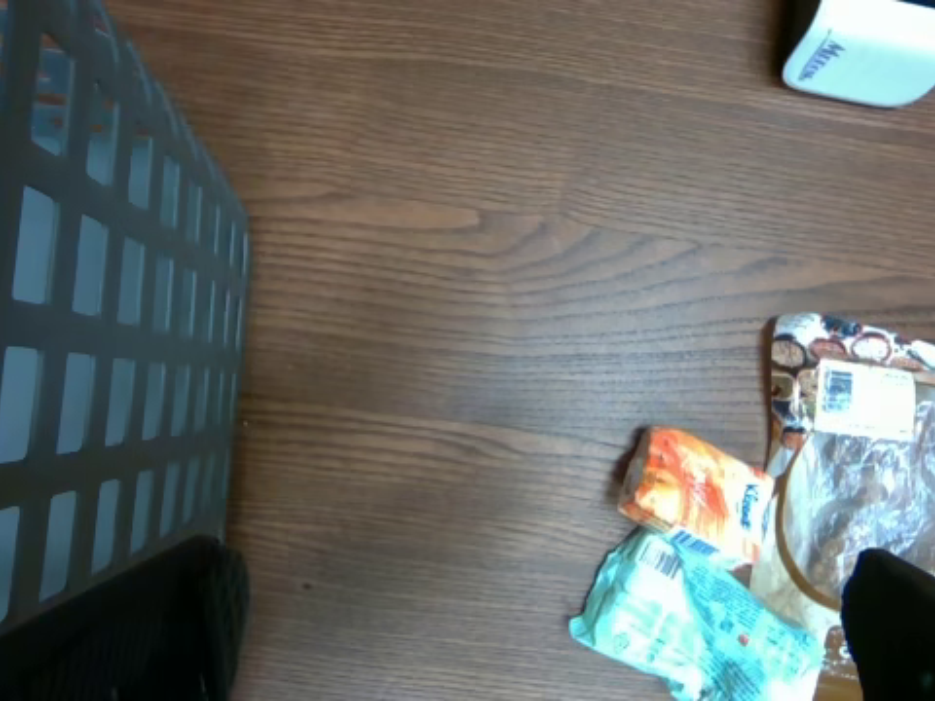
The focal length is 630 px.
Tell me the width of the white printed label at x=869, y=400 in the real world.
Best guess: 1.9 inches.
